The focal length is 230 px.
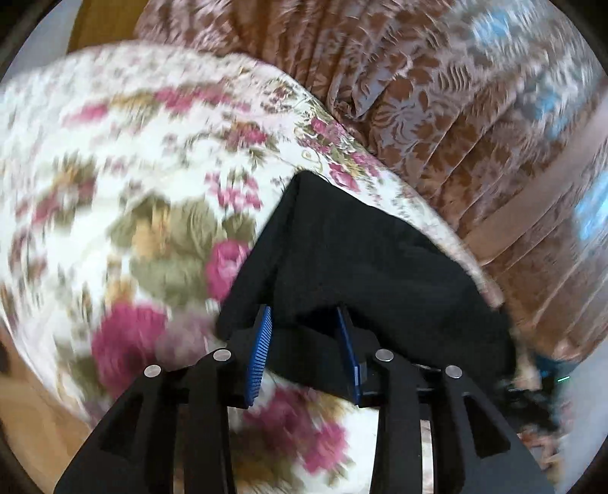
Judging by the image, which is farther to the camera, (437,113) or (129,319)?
(437,113)

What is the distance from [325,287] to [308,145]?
0.850 feet

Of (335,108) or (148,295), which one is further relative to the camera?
(335,108)

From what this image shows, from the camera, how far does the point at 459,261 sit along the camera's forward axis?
47.0 cm

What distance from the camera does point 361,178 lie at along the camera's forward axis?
1.252 ft

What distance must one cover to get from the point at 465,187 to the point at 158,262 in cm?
61.6

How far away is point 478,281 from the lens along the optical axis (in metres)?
0.503

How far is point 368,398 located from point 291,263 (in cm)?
13.6

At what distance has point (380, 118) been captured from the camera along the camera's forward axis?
0.435 metres

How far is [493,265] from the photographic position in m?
0.606

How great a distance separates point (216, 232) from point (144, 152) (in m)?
0.109

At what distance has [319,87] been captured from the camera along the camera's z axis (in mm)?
435

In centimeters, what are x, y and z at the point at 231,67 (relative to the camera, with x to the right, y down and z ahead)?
(-16.1, -41.1, 37.7)

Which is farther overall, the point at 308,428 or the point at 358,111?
the point at 358,111

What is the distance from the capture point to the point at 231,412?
0.108 m

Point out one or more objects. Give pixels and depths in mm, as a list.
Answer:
- patterned brown curtain (437, 95): 340 mm
- flowered bedspread (114, 171): 134 mm

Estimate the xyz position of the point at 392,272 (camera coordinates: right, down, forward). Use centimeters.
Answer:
(9.6, 2.0, 24.3)

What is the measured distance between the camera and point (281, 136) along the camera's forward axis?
321 millimetres
